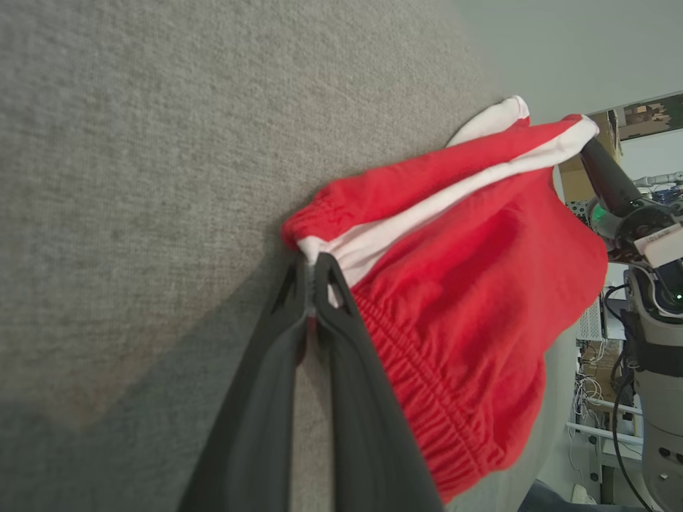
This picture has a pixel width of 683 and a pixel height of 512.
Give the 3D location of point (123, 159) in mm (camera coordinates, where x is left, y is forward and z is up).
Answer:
(44, 65, 20)

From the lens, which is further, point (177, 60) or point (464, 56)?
point (464, 56)

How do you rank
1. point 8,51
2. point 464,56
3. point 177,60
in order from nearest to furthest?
point 8,51 → point 177,60 → point 464,56

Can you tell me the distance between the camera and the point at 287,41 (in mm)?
104

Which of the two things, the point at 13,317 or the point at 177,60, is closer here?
the point at 13,317

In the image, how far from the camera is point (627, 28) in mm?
684

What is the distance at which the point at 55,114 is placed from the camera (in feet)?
0.181

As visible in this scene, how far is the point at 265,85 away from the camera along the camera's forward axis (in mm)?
97

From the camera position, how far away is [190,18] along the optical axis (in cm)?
7.8

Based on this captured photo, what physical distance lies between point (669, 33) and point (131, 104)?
1.020 metres

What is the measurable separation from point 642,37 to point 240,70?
966mm

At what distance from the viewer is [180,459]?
0.075 meters

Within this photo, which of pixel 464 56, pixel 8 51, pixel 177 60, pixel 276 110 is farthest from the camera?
pixel 464 56

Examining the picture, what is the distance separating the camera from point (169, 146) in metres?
0.073

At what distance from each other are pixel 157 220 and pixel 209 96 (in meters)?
0.035

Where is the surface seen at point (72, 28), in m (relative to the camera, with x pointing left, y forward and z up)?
(0.051, 0.057, 0.043)

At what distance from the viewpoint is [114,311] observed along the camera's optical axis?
6.4cm

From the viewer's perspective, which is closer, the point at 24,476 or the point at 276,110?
the point at 24,476

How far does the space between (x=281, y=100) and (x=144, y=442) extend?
9.6 centimetres

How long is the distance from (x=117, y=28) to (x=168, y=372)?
0.075m

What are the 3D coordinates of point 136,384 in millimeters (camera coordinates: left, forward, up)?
(42, 67, -27)

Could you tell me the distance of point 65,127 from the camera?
56 millimetres

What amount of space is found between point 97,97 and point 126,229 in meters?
0.026
